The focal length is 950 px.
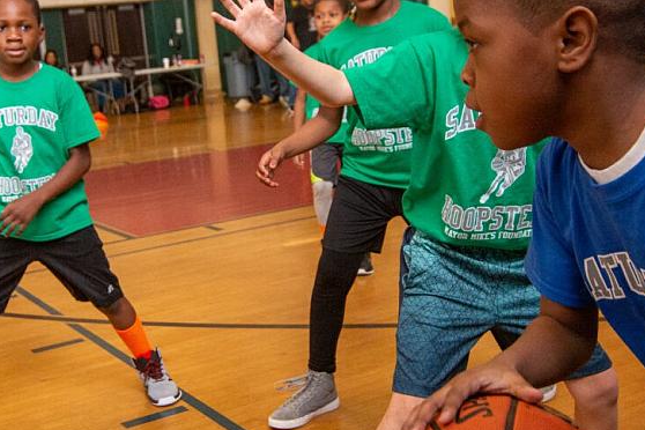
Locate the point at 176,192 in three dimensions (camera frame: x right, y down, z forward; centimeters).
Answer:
(-135, -21, 871)

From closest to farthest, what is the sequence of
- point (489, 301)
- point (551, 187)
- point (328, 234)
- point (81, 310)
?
point (551, 187)
point (489, 301)
point (328, 234)
point (81, 310)

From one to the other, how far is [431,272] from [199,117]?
14449 mm

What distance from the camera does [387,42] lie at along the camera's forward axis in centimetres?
338

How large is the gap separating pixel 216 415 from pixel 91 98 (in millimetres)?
15852

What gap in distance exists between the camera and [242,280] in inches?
216

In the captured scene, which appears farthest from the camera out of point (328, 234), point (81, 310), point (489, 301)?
point (81, 310)

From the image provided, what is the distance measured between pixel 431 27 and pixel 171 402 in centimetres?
173

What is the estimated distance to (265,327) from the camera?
4.59m

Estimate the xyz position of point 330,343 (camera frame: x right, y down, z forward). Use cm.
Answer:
(2, 46, 341)

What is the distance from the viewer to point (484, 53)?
1317 millimetres

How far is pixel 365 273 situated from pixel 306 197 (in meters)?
2.57

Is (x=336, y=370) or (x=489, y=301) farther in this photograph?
(x=336, y=370)

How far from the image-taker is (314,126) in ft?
9.12

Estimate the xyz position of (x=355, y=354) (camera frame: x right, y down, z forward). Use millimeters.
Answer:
(139, 600, 4120)

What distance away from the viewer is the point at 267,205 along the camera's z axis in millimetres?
7726

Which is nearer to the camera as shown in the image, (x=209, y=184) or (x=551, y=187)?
(x=551, y=187)

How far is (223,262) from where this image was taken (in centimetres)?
591

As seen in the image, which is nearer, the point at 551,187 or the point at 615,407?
the point at 551,187

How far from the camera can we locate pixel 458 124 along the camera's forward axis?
2.29 metres

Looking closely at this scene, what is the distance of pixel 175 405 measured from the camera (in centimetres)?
370

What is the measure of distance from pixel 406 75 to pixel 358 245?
113 cm

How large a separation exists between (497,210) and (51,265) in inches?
75.7
